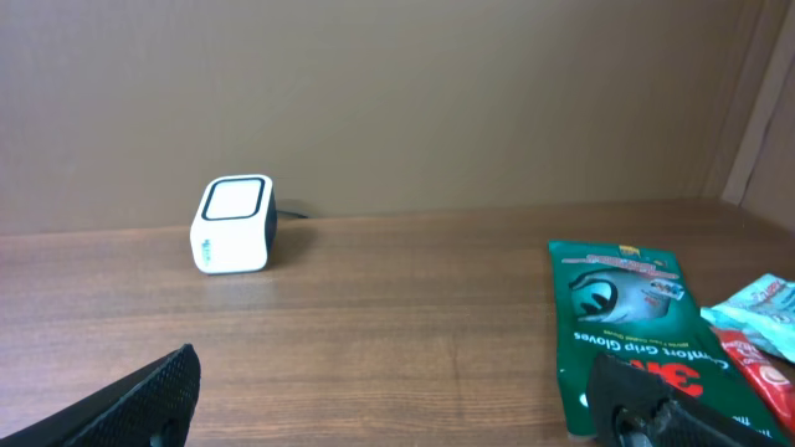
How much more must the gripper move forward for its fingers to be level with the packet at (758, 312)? 211 mm.
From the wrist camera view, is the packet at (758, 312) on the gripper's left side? No.
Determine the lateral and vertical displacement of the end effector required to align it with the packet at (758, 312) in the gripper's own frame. 312 mm to the right, 142 mm down.
